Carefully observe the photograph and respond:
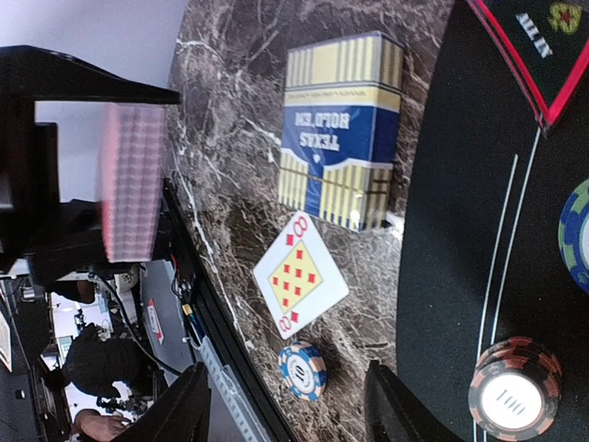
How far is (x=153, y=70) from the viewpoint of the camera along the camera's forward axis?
1.436ft

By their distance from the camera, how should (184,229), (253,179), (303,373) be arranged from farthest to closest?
1. (184,229)
2. (253,179)
3. (303,373)

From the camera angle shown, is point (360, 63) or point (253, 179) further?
point (253, 179)

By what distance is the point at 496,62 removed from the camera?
0.299 feet

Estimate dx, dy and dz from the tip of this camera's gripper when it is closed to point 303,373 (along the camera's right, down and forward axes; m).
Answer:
(0.011, 0.046, 0.094)

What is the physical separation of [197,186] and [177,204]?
0.085 m

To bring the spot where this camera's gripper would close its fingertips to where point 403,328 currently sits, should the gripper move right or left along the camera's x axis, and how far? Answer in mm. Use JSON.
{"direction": "right", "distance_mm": 57}

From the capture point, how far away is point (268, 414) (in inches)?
10.53

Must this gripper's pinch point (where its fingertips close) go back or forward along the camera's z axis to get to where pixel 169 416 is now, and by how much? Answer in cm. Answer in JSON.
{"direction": "back", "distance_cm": 3.2}

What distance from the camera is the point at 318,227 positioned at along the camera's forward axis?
0.618 ft

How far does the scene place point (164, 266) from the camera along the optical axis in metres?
0.499

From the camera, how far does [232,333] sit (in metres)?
0.310

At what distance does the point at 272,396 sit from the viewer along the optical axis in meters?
0.257

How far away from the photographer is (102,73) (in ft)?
0.342

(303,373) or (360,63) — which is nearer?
(360,63)

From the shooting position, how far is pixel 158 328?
2.009ft

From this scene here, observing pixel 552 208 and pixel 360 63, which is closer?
pixel 552 208

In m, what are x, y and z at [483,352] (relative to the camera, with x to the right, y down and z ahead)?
(0.083, 0.055, 0.107)

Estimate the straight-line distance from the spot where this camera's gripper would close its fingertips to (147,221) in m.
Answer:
0.078

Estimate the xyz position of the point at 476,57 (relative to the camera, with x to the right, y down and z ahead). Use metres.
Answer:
(0.075, -0.065, 0.097)

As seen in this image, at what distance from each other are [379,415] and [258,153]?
0.197m

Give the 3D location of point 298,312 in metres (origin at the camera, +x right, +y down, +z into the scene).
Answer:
(0.009, 0.063, 0.213)

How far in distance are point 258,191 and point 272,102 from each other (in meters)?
0.068

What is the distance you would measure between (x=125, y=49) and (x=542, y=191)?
1.695 feet

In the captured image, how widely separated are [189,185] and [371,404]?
32.8cm

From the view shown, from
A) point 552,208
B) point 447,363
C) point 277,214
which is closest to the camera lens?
point 552,208

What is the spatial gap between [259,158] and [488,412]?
0.215 m
